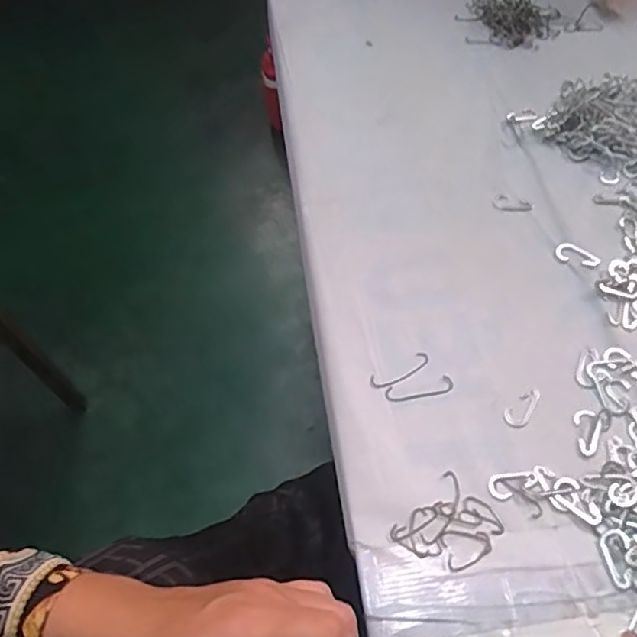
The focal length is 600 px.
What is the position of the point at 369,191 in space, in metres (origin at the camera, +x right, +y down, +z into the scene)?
(0.051, -0.127, 0.600)

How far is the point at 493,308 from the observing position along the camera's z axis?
519 millimetres

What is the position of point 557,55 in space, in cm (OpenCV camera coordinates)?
(28.5, -31.4, 71.5)

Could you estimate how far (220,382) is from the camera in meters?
1.463

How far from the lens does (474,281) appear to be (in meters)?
0.538

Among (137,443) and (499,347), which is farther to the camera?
(137,443)

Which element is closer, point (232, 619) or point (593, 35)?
point (232, 619)

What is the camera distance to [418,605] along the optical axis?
393mm

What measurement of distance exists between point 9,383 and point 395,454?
4.087 ft

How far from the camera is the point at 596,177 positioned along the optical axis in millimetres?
595

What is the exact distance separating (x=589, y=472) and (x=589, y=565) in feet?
0.208

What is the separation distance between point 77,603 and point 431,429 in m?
0.268

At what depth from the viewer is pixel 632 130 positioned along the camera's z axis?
23.26 inches

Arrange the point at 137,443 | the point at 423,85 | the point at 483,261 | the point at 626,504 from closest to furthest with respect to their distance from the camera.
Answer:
1. the point at 626,504
2. the point at 483,261
3. the point at 423,85
4. the point at 137,443

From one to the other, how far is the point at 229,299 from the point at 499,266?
1.142 meters

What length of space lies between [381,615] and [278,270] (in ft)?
4.028

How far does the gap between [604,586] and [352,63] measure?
1.943 feet

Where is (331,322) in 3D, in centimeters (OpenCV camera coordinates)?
(1.1, 0.4, 52.2)

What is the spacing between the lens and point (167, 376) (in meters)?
1.471

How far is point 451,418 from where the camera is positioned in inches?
18.29

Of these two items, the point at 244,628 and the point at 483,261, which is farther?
the point at 483,261

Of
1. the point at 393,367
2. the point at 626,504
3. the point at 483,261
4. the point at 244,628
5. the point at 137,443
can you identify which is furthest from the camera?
the point at 137,443

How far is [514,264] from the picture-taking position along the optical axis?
21.42 inches
